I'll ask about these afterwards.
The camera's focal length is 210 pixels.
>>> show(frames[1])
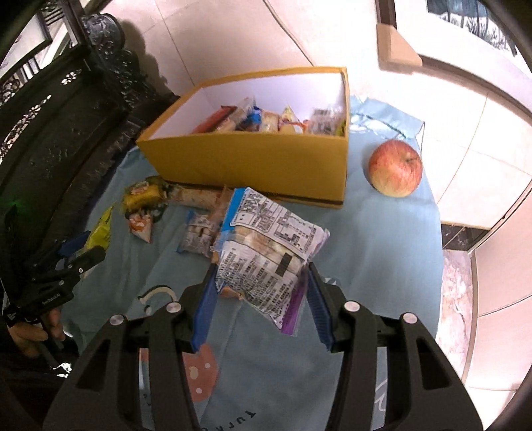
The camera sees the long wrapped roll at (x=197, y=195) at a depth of 0.311 meters.
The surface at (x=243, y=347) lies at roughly 0.199 meters from the camera.
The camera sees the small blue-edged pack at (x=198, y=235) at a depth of 0.276 meters.
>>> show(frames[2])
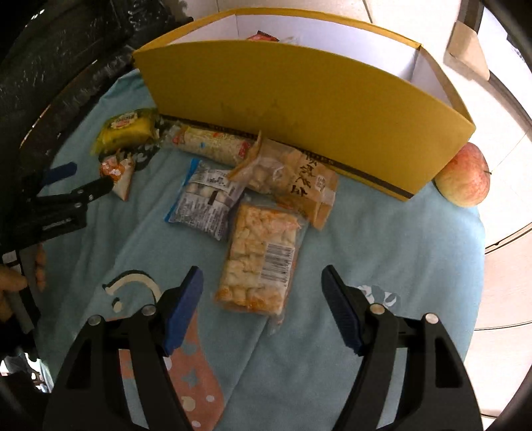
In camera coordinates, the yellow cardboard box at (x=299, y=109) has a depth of 0.145 meters.
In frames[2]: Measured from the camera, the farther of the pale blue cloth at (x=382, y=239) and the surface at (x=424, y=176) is the pale blue cloth at (x=382, y=239).
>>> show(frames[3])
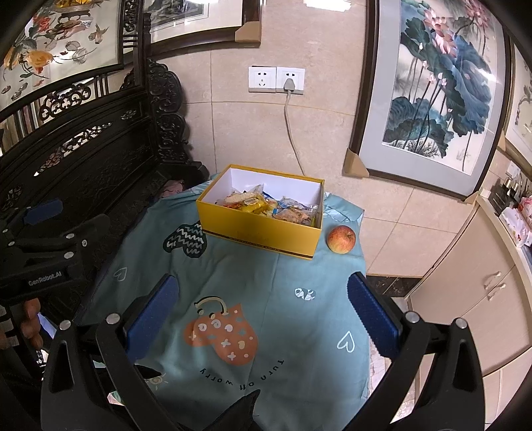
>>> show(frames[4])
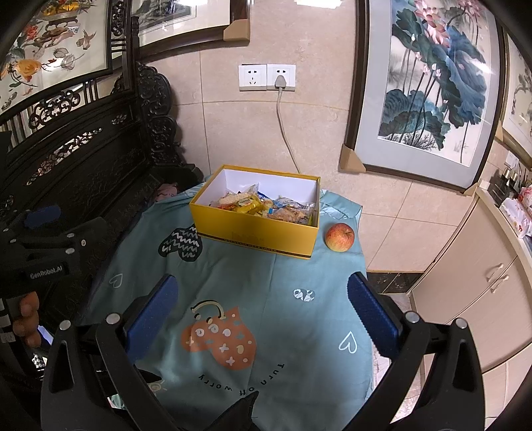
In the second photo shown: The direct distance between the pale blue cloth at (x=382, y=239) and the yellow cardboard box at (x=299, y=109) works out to 0.135 meters.
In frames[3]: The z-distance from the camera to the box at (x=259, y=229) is 0.505 meters.
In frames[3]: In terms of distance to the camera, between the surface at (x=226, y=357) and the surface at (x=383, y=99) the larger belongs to the surface at (x=383, y=99).
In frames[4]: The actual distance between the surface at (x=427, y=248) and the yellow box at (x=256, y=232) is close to 1.007 meters.
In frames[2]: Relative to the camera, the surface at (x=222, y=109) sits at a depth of 0.182 meters.
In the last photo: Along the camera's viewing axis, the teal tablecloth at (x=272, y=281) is 0.469 meters out.
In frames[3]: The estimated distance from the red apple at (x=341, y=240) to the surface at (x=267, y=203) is 0.225 meters.
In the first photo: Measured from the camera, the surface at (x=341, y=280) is 0.215 meters away.
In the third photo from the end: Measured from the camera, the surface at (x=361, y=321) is 0.067 meters away.
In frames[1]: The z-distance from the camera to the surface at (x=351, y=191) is 0.271 meters.
